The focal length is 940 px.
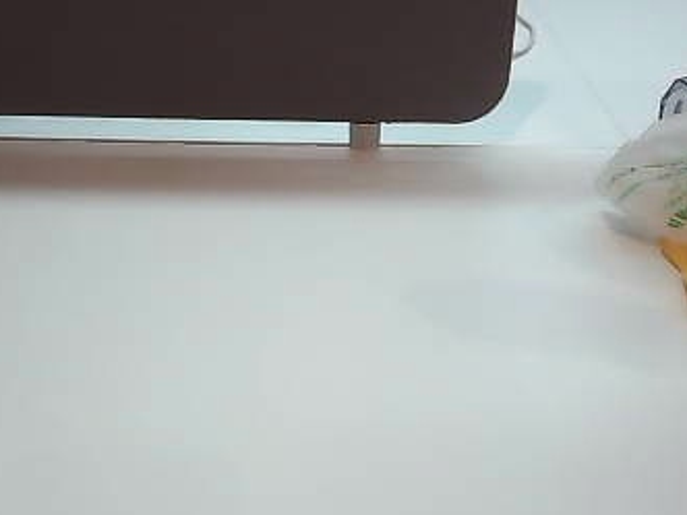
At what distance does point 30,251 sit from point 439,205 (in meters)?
0.258

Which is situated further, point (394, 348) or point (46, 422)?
point (394, 348)

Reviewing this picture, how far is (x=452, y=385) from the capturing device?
0.423m

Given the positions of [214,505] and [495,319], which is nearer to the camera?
[214,505]

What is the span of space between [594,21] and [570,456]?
0.867 meters

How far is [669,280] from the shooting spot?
0.525m

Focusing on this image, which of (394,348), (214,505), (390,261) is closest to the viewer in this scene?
(214,505)

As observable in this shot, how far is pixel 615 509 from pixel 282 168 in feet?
1.291

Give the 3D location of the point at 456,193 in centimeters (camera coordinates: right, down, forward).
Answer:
(7.6, -4.3, 64.0)

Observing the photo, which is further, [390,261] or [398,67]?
[398,67]

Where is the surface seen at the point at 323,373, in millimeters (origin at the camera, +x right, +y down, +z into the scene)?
(-9, 54, 432)

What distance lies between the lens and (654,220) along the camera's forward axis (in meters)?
0.558

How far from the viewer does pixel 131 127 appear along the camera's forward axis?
0.754 metres

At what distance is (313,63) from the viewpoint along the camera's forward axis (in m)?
0.674

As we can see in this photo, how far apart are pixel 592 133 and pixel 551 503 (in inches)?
18.43

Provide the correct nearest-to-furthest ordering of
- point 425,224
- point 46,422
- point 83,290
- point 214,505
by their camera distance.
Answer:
point 214,505 → point 46,422 → point 83,290 → point 425,224

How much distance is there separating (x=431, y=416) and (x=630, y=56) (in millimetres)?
691

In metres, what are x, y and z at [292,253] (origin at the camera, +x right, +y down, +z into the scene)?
(-0.030, -0.002, 0.550)

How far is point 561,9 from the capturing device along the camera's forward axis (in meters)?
1.204

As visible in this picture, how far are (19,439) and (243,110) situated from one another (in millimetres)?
366

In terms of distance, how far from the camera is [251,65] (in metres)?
0.676

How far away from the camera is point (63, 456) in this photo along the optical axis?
0.372 metres

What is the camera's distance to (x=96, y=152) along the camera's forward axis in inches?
27.79
